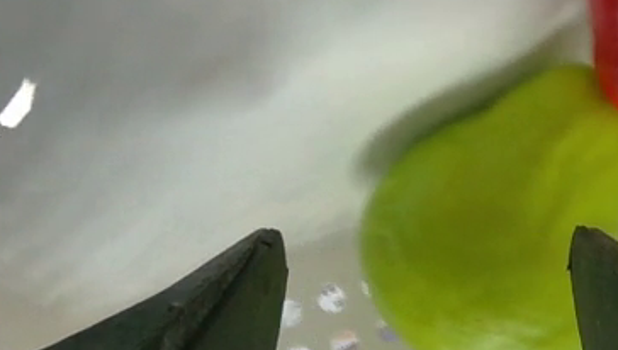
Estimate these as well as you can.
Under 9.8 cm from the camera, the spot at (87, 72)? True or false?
false
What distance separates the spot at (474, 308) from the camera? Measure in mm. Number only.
154
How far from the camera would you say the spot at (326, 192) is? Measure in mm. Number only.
221
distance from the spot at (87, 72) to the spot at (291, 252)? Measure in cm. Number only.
10.8
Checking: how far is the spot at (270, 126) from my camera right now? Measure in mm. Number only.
184
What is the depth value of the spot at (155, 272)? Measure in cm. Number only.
24.0
